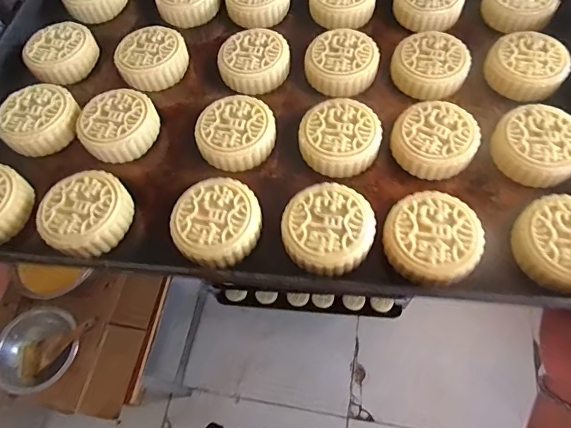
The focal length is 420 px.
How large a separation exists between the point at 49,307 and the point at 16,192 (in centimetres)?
79.1

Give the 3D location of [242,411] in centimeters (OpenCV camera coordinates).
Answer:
(-14.4, 67.2, 142.3)

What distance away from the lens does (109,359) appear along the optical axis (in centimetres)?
100.4

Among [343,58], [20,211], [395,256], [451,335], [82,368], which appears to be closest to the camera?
[395,256]

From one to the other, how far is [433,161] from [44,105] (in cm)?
35.8

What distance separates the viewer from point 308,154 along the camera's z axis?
1.183 ft

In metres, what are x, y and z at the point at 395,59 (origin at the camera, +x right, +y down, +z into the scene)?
(0.109, -0.152, 0.409)

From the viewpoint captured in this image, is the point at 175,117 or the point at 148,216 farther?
the point at 175,117

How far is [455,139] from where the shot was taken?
0.349 m

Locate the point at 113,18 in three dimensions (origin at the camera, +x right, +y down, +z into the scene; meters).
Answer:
(-0.203, -0.232, 0.499)

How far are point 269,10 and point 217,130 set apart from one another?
174 millimetres

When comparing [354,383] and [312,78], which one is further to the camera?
[354,383]

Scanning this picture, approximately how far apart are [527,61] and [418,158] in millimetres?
153

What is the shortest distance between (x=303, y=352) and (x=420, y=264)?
50.11 inches

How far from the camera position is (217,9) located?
0.479 meters

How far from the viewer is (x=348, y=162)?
35.2 cm

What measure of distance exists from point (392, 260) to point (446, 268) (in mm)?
39

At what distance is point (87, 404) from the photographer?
3.138 feet

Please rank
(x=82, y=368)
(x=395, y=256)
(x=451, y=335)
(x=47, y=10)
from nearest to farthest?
(x=395, y=256)
(x=47, y=10)
(x=82, y=368)
(x=451, y=335)

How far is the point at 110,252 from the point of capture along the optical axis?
0.348 m

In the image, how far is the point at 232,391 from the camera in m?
1.449

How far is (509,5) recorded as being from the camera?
426 millimetres

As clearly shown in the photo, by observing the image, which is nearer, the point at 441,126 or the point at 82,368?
the point at 441,126
